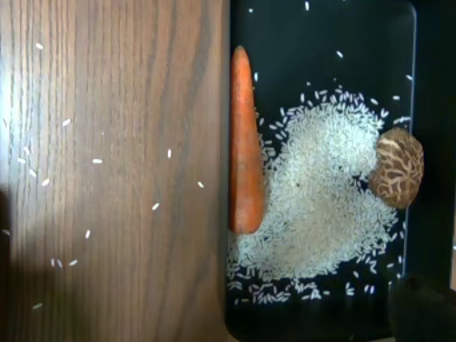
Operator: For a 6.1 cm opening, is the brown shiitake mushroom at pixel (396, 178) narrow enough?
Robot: yes
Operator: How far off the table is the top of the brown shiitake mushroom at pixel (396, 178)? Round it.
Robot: 3 cm
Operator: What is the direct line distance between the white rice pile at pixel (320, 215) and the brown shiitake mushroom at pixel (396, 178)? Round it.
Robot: 6 cm
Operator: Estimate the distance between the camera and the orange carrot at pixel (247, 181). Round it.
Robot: 31 cm
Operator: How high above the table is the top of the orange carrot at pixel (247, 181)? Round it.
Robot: 3 cm
